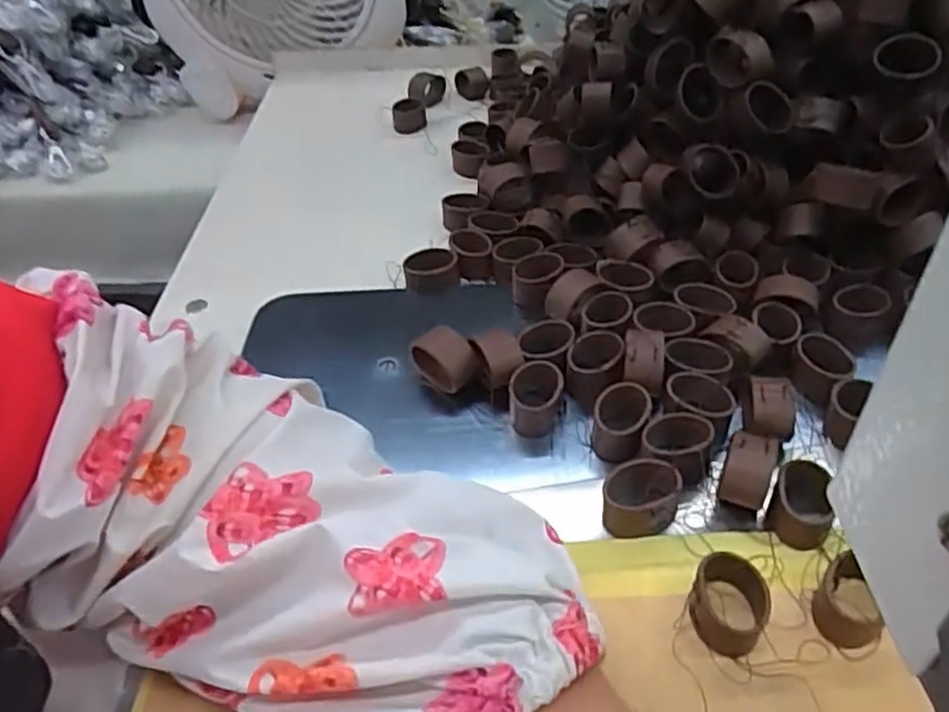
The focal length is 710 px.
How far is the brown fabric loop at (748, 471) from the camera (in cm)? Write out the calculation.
Edges: (760, 435), (737, 508)
Real span ≈ 3.1 cm
Apparent span = √((760 − 737)² + (508 − 435)²) = 77 px
Depth = focal length × real span / apparent span = 710 × 3.1 / 77 = 28.6 cm
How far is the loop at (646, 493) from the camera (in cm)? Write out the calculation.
Edges: (602, 492), (681, 492)
Real span ≈ 3.2 cm
Apparent span = 681 − 602 = 79 px
Depth = focal length × real span / apparent span = 710 × 3.2 / 79 = 28.8 cm
